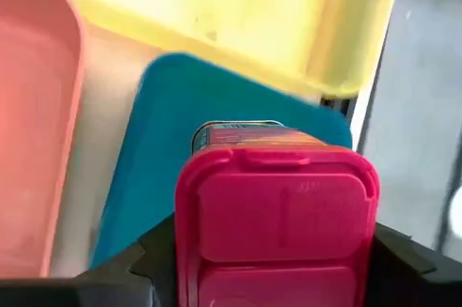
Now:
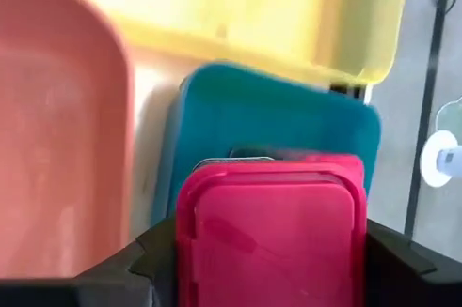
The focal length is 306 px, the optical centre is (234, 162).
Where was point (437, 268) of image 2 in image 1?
on the gripper
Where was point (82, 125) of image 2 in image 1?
[64, 101]
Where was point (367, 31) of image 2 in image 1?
[354, 46]
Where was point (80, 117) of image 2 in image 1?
[63, 94]
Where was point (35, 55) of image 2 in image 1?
[30, 32]
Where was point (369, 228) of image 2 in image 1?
on the gripper
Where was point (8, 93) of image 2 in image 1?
[3, 63]
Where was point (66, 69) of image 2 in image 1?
[57, 49]
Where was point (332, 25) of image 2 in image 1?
[327, 41]
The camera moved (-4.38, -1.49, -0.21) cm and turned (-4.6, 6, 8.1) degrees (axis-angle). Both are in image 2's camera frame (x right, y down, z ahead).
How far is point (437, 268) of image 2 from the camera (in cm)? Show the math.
Match in image 1: it moves with the camera, so can't triangulate
Depth by eye ≈ 6.2 cm
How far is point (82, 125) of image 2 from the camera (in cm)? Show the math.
Match in image 1: (64, 101)
Lens distortion: small
Corrected for the turn = (64, 101) rotated by (4.6, -6, -8.1) degrees = (6, 99)
Parallax in x = 6 - 82 = -76 px
Pixels from centre = 6 - 234 = -228 px
Depth = (focal length * move right - pixels from centre * move ahead) / parallax = (306 * (-4.38) - (-228) * (-0.21)) / (-76) = (-1340.28 - 47.88) / (-76) = -1388.16 / (-76) = 18.3 cm
